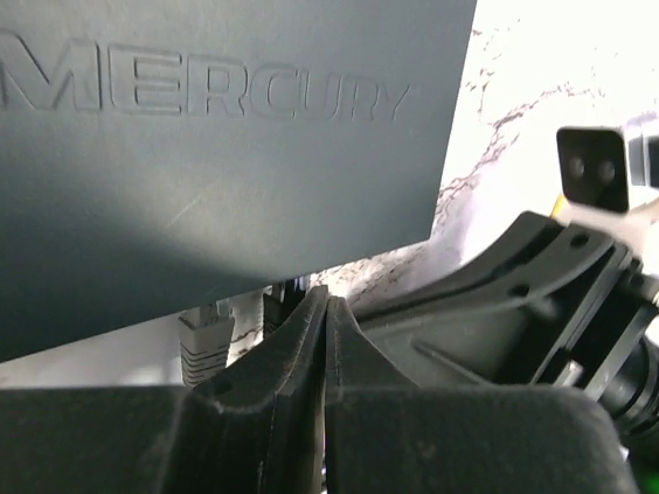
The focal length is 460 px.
which one is more distant the grey plug located at column 206, row 341 or the surface at column 554, row 211 -> The surface at column 554, row 211.
How far back from the lens is the surface at column 330, row 23? -> 10.9 cm.
Depth of the surface at column 496, row 19 from the viewer? -> 20.5 cm.
At what distance from the camera does the surface at column 471, row 355 appear? -> 18.7 cm.
Which is further off, the surface at column 638, row 1 or the surface at column 43, row 245? -> The surface at column 638, row 1.
How much is the distance from the grey plug located at column 206, row 341 to the surface at column 496, row 19? -> 18.7 cm.
